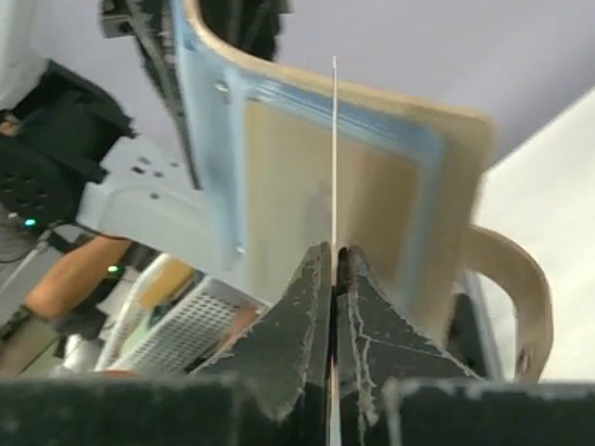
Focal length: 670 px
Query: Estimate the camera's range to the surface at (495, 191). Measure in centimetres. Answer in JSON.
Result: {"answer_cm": 71.3}
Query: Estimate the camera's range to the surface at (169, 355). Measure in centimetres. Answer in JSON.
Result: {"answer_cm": 103.6}
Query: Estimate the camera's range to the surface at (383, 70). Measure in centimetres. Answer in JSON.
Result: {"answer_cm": 73.9}
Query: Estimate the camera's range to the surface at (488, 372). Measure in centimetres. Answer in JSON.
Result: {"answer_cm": 54.2}
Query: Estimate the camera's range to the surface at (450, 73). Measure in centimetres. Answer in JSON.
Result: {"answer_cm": 73.4}
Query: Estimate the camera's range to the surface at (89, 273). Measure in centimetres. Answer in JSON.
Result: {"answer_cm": 134.0}
